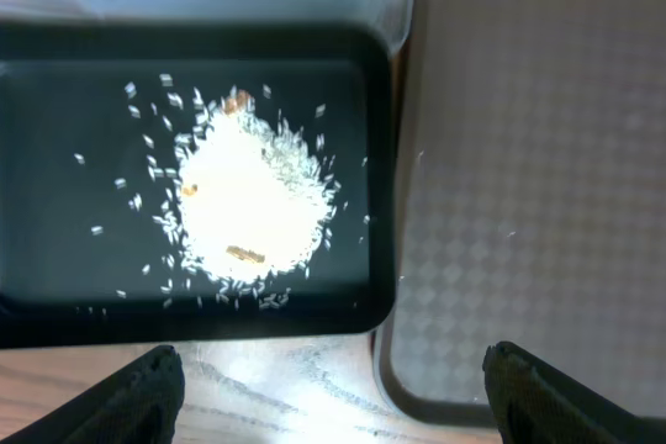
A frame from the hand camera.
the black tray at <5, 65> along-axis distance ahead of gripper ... 0.204 meters
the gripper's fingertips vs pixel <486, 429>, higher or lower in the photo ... Higher
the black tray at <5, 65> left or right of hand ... Left
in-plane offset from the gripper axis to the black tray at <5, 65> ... 0.211 meters to the left, 0.051 meters up
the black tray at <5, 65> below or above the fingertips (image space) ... Above
